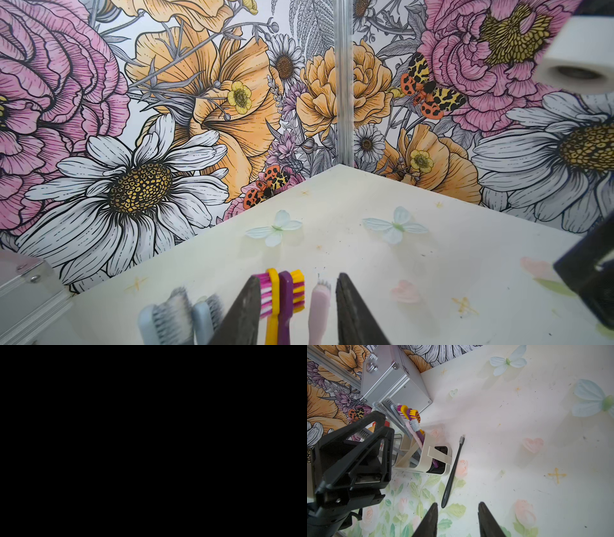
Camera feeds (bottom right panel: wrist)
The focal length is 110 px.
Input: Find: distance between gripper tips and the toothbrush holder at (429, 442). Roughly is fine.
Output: 0.16 metres
